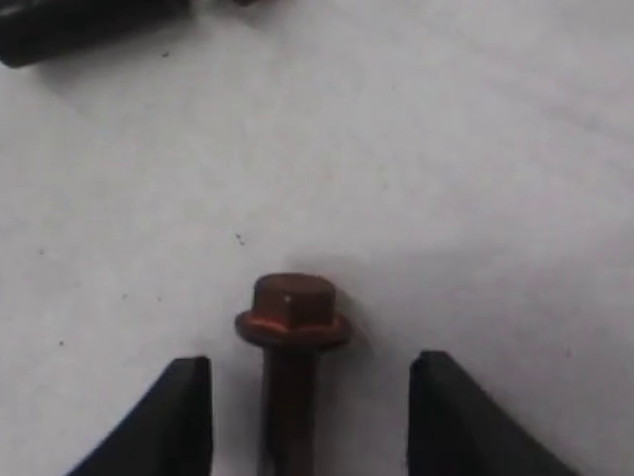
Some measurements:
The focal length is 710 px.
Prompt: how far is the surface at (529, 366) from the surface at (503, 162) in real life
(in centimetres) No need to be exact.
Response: 4 centimetres

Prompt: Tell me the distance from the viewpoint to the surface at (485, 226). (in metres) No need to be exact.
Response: 0.13 metres

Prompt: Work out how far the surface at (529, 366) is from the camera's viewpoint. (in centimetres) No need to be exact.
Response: 13 centimetres

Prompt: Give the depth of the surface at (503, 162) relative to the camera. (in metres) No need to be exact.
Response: 0.13 metres

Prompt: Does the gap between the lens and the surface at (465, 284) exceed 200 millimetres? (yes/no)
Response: No

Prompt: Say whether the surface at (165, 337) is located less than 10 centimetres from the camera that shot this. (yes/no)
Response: No

